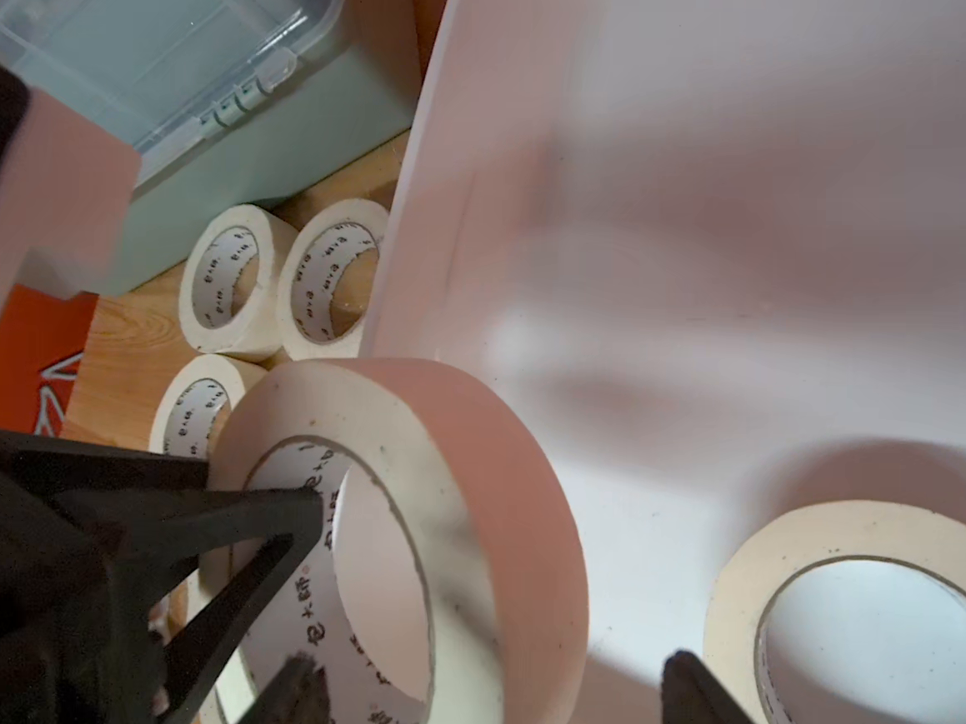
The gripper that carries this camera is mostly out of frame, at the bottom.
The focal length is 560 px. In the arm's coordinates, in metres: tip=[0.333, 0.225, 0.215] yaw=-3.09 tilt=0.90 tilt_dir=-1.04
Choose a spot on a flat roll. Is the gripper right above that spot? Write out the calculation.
Flat roll: pixel (901, 531)
Where the gripper would land: (707, 608)
Offset right in the picture ≈ 0.076 m
Offset up in the picture ≈ 0.029 m
Picture right, in the arm's axes = (cos(yaw), sin(yaw)) = (cos(-3.09), sin(-3.09)) = (-0.999, -0.052)
Picture up, in the arm's axes = (-sin(yaw), cos(yaw)) = (0.052, -0.999)
Move = offset right · picture right + offset up · picture up = 0.076 · (-0.999, -0.052) + 0.029 · (0.052, -0.999) = (-0.074, -0.033) m
Target = tip + move = (0.333, 0.225) + (-0.074, -0.033) = (0.259, 0.192) m
Distance to move = √((-0.074)² + (-0.033)²) = 0.081 m
Lined up (within 0.02 m)? 0.081 ≥ 0.02, so no
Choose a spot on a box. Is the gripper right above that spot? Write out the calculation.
Box: pixel (831, 224)
Where the gripper would land: (707, 608)
Offset right in the picture ≈ 0.073 m
Offset up in the picture ≈ 0.162 m
Picture right, in the arm's axes = (cos(yaw), sin(yaw)) = (cos(-3.09), sin(-3.09)) = (-0.999, -0.052)
Picture up, in the arm's axes = (-sin(yaw), cos(yaw)) = (0.052, -0.999)
Move = offset right · picture right + offset up · picture up = 0.073 · (-0.999, -0.052) + 0.162 · (0.052, -0.999) = (-0.065, -0.166) m
Target = tip + move = (0.333, 0.225) + (-0.065, -0.166) = (0.268, 0.059) m
Distance to move = √((-0.065)² + (-0.166)²) = 0.178 m
Lined up (within 0.02 m)? 0.178 ≥ 0.02, so no
